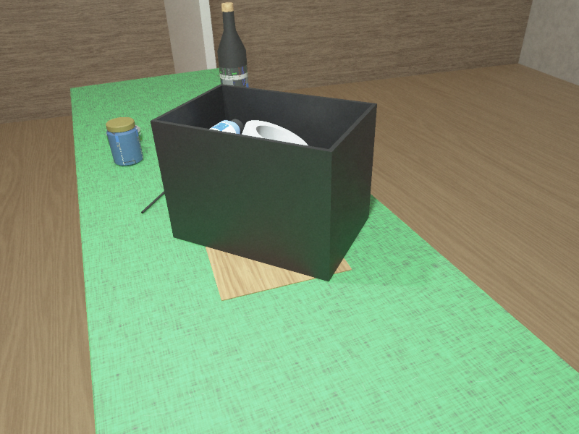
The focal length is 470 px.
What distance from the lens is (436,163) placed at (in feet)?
8.70

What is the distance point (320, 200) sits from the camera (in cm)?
65.5

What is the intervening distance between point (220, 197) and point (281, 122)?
0.20 meters

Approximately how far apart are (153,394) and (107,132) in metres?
0.69

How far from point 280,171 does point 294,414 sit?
12.49 inches

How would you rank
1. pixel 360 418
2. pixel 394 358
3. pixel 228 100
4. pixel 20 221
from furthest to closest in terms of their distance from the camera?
pixel 20 221, pixel 228 100, pixel 394 358, pixel 360 418

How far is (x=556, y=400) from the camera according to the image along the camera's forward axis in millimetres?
542

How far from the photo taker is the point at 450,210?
7.319 feet

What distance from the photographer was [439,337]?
2.059ft

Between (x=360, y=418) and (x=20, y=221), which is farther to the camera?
(x=20, y=221)

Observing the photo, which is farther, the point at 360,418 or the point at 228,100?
the point at 228,100

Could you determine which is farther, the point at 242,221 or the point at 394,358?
the point at 242,221

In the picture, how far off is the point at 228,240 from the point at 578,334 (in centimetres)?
137.0

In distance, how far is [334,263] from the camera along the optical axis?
734 mm

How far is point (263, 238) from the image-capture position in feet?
2.43

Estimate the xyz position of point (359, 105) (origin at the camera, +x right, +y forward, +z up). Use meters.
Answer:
(0.114, 0.766, 0.182)

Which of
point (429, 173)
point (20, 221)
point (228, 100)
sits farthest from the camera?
point (429, 173)

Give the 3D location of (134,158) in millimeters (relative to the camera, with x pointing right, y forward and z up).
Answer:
(-360, 1086, 137)

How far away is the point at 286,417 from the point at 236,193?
33.3 centimetres

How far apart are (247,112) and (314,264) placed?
12.89 inches

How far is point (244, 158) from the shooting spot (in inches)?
26.67

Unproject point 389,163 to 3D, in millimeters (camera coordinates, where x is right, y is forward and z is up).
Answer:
(569, 2675, 308)

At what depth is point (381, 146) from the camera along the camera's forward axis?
112.95 inches
